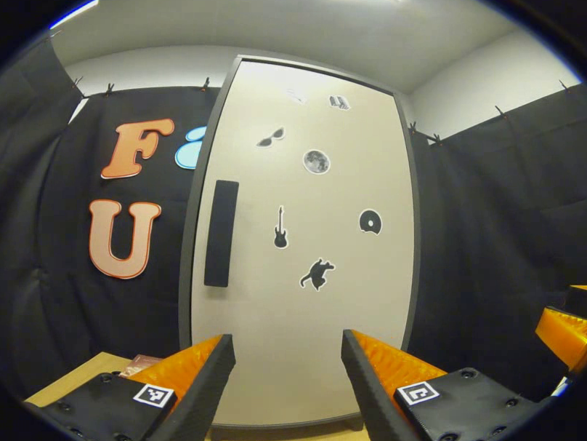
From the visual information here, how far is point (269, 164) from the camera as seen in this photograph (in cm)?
34.0

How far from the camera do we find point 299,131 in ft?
1.197

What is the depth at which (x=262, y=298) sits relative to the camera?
0.301 metres

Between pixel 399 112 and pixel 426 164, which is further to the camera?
pixel 426 164

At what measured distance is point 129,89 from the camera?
2.526 ft

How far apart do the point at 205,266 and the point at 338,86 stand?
46.2 centimetres

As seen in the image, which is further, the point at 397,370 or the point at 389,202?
the point at 389,202

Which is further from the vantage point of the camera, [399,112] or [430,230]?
[430,230]

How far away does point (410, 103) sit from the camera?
1.613m

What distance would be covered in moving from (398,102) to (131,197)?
0.904 meters

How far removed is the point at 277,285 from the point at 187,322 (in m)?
0.142

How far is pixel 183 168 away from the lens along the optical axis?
78.1 centimetres

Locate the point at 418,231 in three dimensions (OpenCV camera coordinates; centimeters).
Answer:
(22.8, 1.9, 37.9)

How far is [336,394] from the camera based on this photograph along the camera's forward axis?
0.289 m

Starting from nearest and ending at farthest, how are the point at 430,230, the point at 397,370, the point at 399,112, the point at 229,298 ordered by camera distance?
the point at 397,370, the point at 229,298, the point at 399,112, the point at 430,230

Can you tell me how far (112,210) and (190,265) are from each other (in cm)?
65.8

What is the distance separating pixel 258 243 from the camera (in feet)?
1.031

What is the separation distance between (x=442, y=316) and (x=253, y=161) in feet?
3.954

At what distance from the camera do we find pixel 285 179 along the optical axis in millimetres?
342

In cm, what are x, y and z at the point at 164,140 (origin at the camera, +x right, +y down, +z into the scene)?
(-51.2, -37.1, 78.1)

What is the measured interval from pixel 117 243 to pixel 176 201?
286mm

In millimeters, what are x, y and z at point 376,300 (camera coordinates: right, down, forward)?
(136, 145, 338)

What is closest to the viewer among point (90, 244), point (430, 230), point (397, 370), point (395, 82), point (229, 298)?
point (397, 370)
